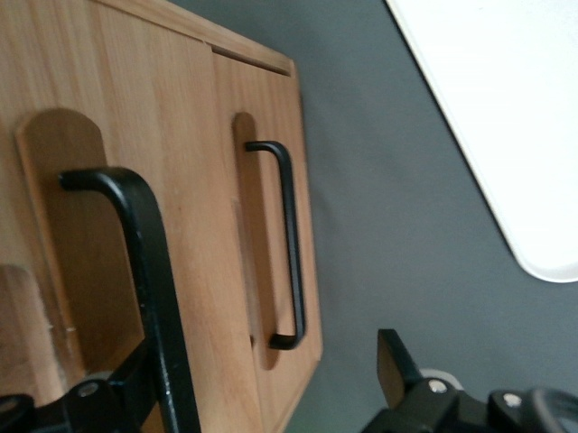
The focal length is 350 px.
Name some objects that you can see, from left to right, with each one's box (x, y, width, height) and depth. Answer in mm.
wooden cabinet: [0, 0, 321, 433], 176 mm
white tray: [387, 0, 191, 282], 296 mm

